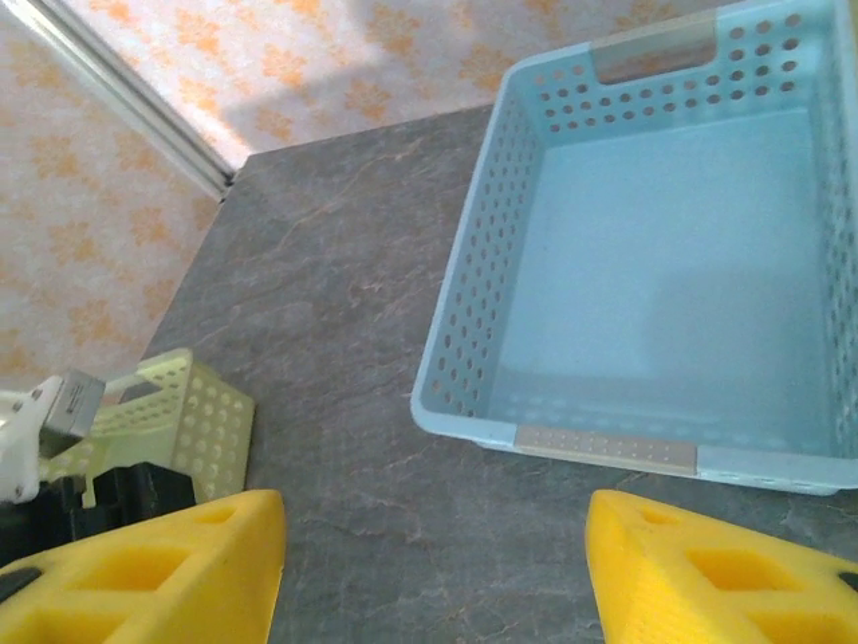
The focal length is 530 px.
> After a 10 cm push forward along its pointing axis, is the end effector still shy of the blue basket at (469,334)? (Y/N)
Y
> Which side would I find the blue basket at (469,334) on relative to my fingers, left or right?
right
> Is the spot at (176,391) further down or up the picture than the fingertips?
up
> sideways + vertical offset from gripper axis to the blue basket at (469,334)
right: 2.2 cm, down: 8.5 cm
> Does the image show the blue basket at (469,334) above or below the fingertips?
above
